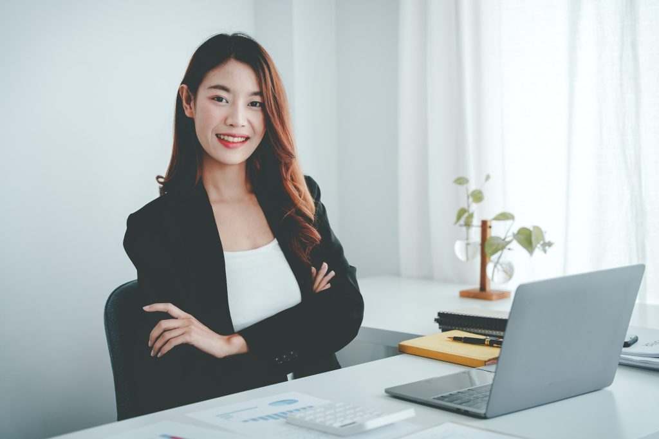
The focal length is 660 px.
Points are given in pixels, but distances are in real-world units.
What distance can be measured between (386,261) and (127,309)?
61.6 inches

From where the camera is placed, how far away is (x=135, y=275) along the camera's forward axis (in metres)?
2.39

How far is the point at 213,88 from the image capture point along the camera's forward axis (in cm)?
171

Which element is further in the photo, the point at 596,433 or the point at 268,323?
the point at 268,323

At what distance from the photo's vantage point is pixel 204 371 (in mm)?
1491

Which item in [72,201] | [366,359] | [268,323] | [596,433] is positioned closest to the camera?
[596,433]

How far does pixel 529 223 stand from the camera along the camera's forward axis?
2508 millimetres

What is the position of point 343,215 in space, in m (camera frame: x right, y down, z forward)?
(0.07, -0.02, 3.13)

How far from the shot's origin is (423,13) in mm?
2746

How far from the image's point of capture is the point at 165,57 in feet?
8.13

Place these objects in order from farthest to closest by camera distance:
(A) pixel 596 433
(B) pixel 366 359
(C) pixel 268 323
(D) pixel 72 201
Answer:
(B) pixel 366 359 > (D) pixel 72 201 > (C) pixel 268 323 > (A) pixel 596 433

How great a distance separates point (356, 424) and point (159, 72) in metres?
1.85

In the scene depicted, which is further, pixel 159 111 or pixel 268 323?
pixel 159 111

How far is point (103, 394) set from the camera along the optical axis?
90.6 inches

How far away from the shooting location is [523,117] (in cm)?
252

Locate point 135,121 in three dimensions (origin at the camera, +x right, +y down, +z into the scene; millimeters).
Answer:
(-695, -352, 2375)

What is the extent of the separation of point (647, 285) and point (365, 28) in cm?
161

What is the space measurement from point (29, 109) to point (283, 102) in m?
0.86

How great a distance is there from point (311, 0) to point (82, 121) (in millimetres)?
1206

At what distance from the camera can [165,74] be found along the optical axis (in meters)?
2.48

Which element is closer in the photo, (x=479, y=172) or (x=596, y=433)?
(x=596, y=433)

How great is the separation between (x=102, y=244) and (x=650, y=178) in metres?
1.86

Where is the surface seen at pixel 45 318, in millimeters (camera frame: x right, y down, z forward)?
(-918, 321, 2141)
